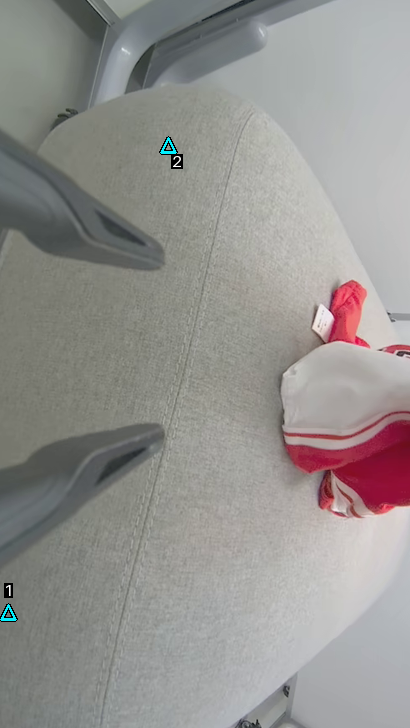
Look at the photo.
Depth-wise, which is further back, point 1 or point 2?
Looks like point 2.
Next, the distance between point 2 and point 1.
approx 334 mm
